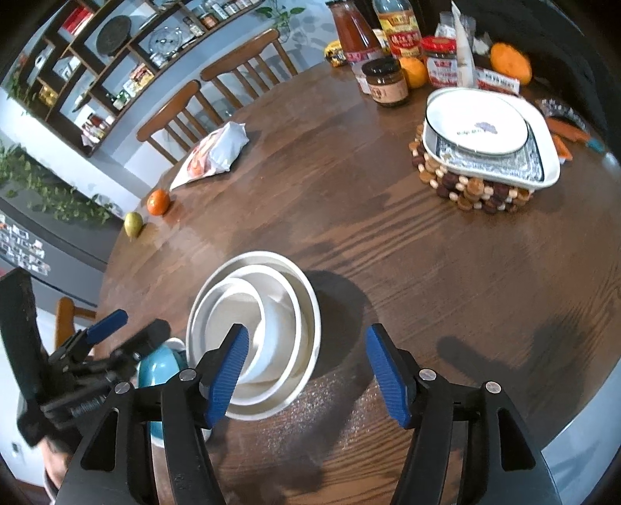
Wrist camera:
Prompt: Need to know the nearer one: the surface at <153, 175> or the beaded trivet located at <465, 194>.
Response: I'd say the beaded trivet located at <465, 194>.

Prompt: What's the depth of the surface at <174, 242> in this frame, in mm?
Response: Around 398 mm.

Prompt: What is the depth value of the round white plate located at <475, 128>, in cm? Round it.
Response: Estimated at 18 cm.

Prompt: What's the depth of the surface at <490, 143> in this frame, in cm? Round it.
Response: 16 cm, roughly.

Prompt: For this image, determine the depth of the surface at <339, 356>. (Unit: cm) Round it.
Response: It's 20 cm away.

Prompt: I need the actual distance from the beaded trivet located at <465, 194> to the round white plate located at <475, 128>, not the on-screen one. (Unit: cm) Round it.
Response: About 9 cm.

